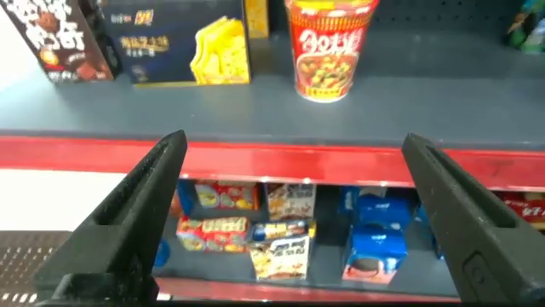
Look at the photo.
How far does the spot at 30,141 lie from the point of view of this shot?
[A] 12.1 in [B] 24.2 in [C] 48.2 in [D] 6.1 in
[A] 12.1 in

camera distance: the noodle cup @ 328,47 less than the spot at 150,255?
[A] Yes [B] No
[B] No

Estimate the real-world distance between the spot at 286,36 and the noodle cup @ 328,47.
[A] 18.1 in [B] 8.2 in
[B] 8.2 in

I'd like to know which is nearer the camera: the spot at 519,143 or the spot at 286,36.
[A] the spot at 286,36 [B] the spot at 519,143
[B] the spot at 519,143

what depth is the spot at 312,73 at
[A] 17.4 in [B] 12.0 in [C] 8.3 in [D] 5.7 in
[B] 12.0 in

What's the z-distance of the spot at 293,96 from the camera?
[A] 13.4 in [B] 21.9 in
[A] 13.4 in

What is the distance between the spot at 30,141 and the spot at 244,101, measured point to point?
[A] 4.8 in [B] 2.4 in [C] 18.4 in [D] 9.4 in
[D] 9.4 in

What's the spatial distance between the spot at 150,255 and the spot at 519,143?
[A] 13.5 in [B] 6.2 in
[A] 13.5 in

